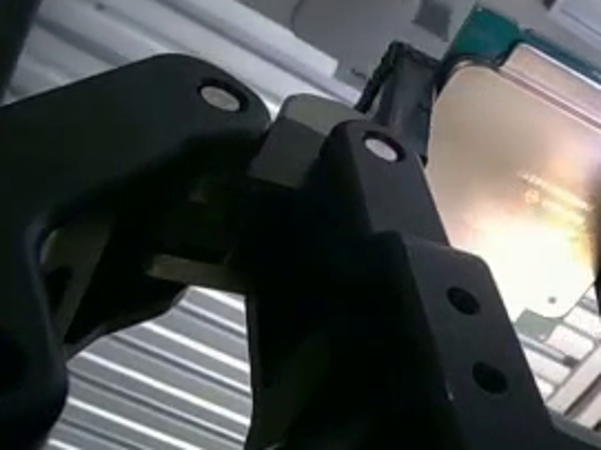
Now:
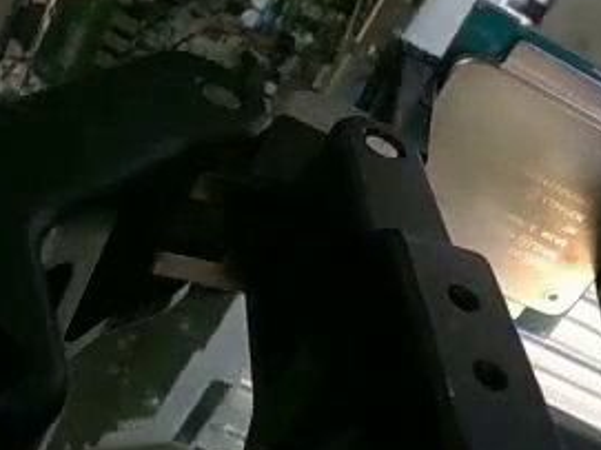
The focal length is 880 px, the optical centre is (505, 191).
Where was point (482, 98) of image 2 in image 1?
moved
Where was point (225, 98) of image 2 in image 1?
on the gripper
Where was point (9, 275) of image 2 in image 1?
on the gripper
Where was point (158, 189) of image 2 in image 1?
on the gripper
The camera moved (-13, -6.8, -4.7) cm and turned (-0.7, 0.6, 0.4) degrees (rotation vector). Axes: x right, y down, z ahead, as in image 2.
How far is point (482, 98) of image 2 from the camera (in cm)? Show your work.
Same point in image 1: it moved, so can't triangulate
Depth by eye ≈ 13.5 cm
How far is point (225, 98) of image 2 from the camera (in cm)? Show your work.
Same point in image 1: it moves with the camera, so can't triangulate
Depth by eye ≈ 10.6 cm
